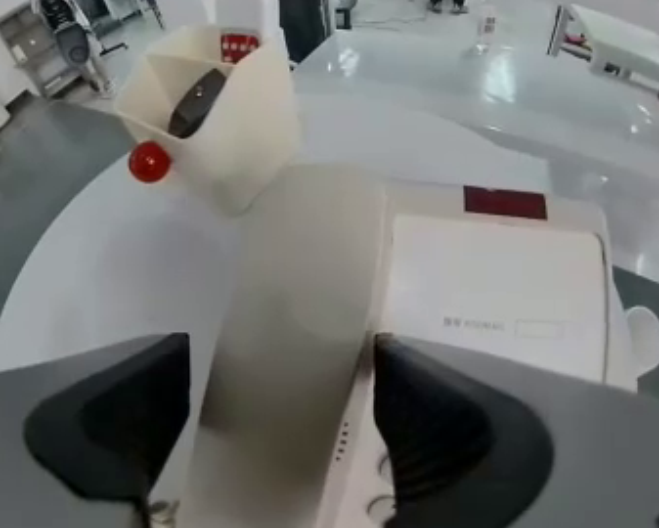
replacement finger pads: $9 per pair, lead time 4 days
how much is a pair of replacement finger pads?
$9 per pair

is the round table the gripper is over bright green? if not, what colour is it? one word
White

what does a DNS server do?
It translates domain names into IP addresses.

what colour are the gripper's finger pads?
black

camera to the cream box at [214, 120] distance pls
Measure in m. Return JSON.
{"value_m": 0.143}

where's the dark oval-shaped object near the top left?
It's in the cream open-topped container.

